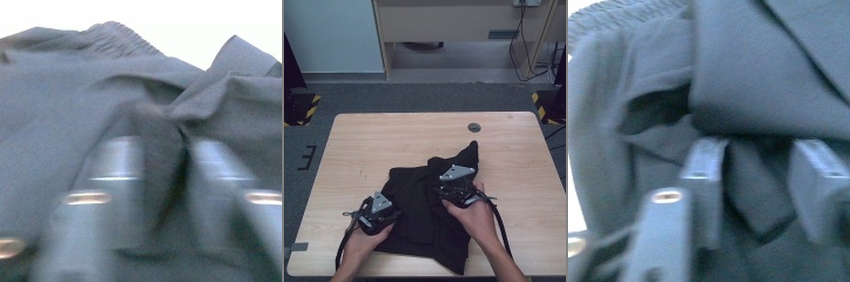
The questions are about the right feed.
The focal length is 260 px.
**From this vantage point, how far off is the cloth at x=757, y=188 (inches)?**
approximately 3.7 in

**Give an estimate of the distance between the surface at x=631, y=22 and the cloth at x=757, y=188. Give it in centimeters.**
approximately 10.2 cm

